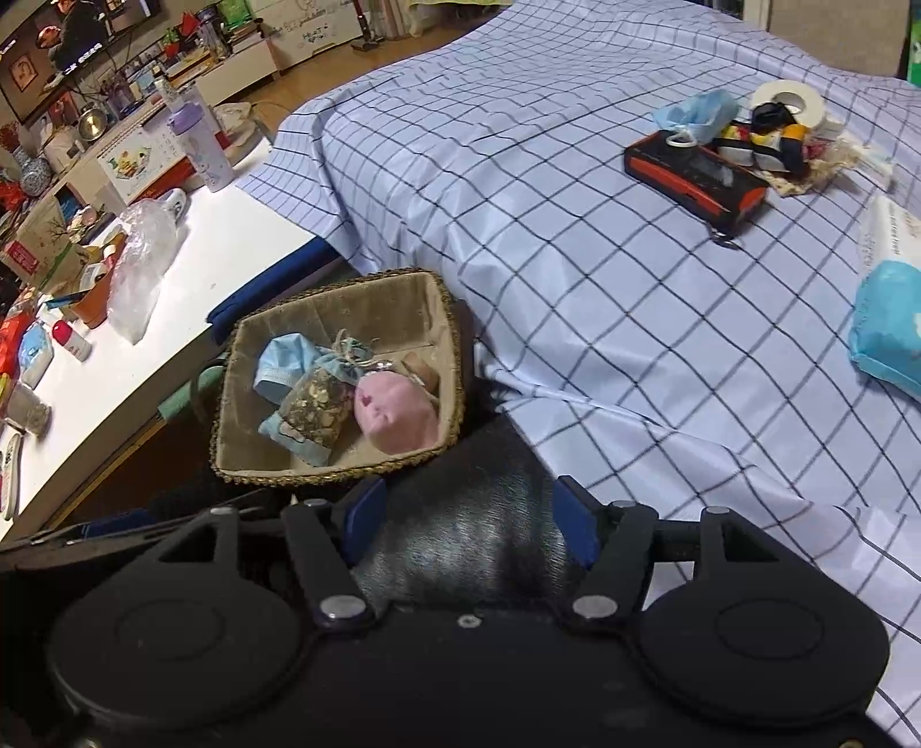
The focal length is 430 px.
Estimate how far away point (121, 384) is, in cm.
44.6
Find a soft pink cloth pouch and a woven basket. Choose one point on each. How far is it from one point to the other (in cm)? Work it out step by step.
Soft pink cloth pouch: pixel (395, 411), depth ≈ 34.2 cm
Woven basket: pixel (398, 312), depth ≈ 41.8 cm
Gap in the image plane ≈ 9.3 cm
Depth gap = 41.8 − 34.2 = 7.6 cm
Straight-line distance = √(gap in the image plane² + depth gap²) = √(9.3² + 7.6²) = 12.0 cm
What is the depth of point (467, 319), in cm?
32.6
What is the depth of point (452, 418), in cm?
31.6
